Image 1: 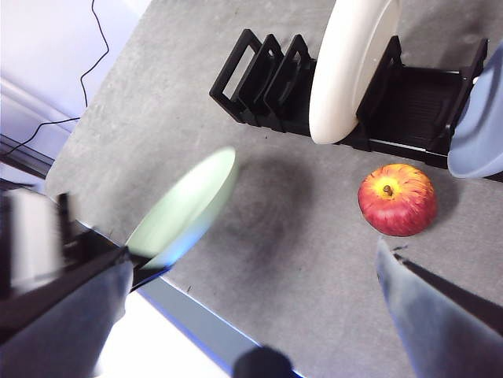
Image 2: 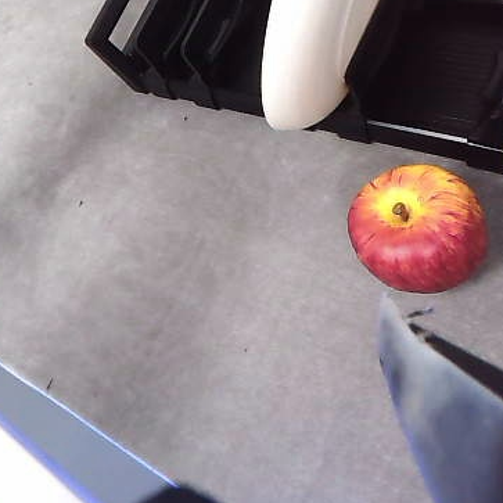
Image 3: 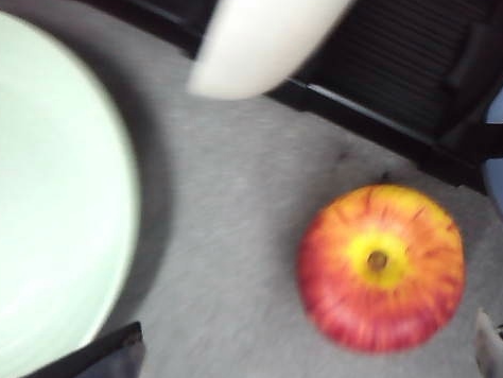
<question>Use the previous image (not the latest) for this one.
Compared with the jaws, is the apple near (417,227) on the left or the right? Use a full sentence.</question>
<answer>The apple near (417,227) is positioned to the gripper's right.</answer>
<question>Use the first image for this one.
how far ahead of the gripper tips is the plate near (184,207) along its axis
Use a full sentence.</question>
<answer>The plate near (184,207) lies ahead of the gripper tips, along the gripper axis, by 0.304 meters.</answer>
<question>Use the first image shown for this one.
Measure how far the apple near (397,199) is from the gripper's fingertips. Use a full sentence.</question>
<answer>The distance separating the apple near (397,199) from the fingertips is 0.246 meters.</answer>
